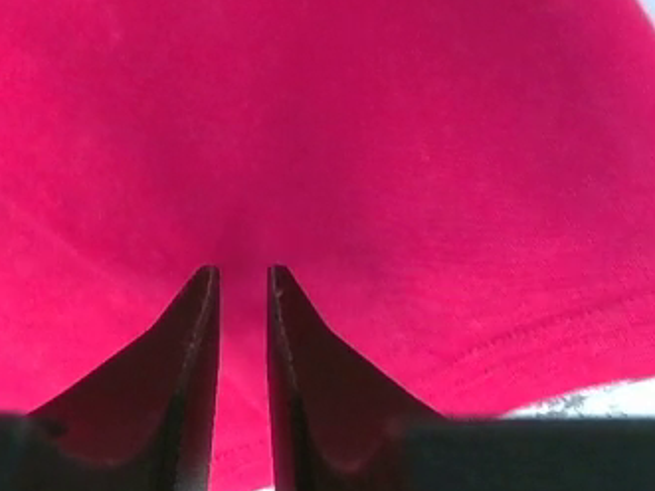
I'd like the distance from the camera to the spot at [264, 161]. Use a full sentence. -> The depth of the spot at [264, 161] is 14.4 centimeters.
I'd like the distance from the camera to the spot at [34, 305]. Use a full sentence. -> The depth of the spot at [34, 305] is 17.0 centimeters.
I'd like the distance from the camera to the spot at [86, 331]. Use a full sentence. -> The depth of the spot at [86, 331] is 17.6 centimeters.
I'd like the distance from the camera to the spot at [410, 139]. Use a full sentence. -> The depth of the spot at [410, 139] is 14.1 centimeters.
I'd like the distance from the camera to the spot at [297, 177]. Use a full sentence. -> The depth of the spot at [297, 177] is 14.6 centimeters.
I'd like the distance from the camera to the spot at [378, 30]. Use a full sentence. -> The depth of the spot at [378, 30] is 12.7 centimeters.
